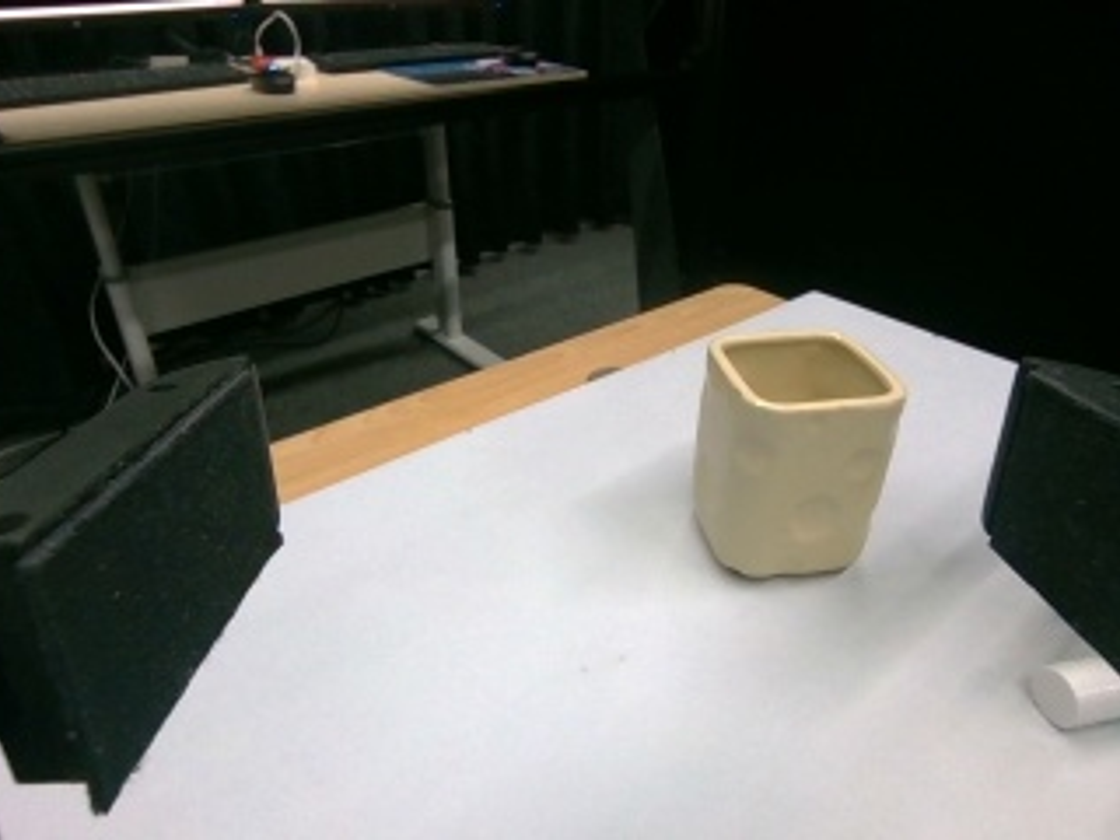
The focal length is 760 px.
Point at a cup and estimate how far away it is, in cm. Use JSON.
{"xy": [785, 498], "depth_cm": 36.8}
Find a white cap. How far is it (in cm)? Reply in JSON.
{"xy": [1079, 691], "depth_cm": 31.6}
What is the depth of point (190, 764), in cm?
31.0
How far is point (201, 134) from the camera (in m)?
1.05
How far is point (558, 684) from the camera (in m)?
0.35
